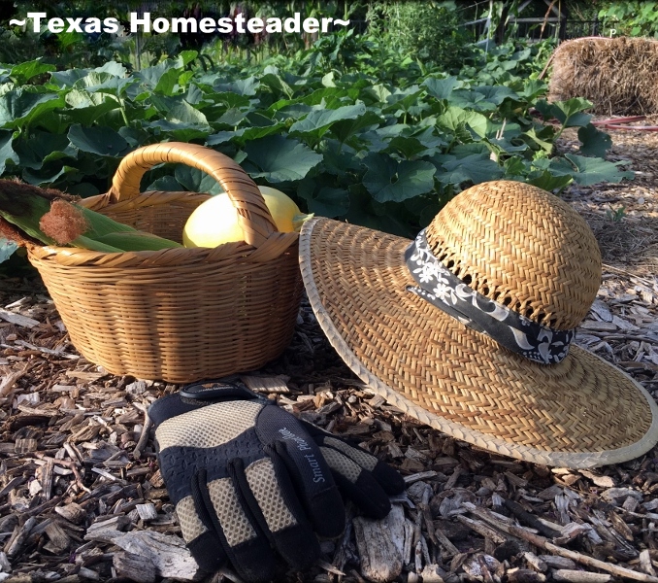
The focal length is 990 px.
Query: With the gripper opened to 500mm, will the wicker basket located at (178, 282) fit between the fingers?
Result: Yes
Query: The straw hat crown located at (519, 251), the piece of bark located at (157, 552): bigger?
Result: The straw hat crown
Query: How wide does the hand have to open to take the weathered wood piece located at (381, 545)? Give it in millimetres.
Result: 43mm
